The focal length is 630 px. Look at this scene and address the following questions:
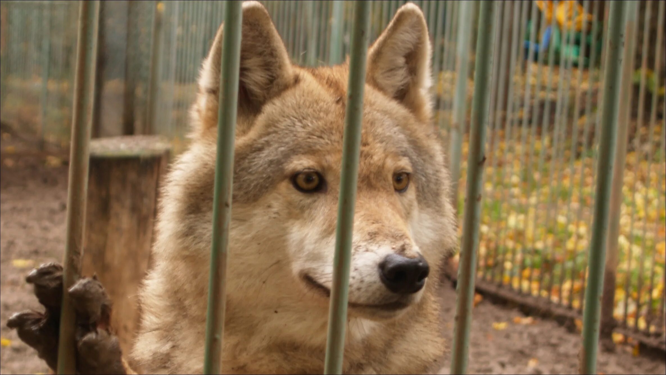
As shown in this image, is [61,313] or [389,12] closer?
[61,313]

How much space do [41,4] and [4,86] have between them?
0.97 metres

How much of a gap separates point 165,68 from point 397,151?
19.5ft

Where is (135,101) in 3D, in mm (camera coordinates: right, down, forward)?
(-2526, -1102, 8016)

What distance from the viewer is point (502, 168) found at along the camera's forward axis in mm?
6656

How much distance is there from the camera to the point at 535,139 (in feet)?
20.8

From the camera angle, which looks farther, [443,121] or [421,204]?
[443,121]

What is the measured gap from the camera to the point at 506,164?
6.55 m

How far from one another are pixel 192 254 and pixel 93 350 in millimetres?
953

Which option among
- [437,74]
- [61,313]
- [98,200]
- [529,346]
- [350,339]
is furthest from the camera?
[437,74]

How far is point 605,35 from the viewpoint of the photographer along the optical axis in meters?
5.40

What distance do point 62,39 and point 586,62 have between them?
5831 millimetres

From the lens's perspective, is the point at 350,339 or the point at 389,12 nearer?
the point at 350,339

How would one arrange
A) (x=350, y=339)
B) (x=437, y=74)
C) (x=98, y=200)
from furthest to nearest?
(x=437, y=74)
(x=98, y=200)
(x=350, y=339)

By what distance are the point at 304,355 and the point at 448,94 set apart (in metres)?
4.78

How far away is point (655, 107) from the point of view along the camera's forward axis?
4926mm

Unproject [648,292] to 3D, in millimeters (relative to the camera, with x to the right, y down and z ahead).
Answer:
(2572, 859, 5102)

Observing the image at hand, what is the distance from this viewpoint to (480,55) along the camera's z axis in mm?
1450

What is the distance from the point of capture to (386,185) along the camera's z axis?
2730mm

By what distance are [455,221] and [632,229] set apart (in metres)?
2.88

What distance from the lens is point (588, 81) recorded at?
19.6 ft

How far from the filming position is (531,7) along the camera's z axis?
608 centimetres

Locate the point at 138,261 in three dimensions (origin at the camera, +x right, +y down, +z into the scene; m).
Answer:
(-1.48, 0.56, 4.75)
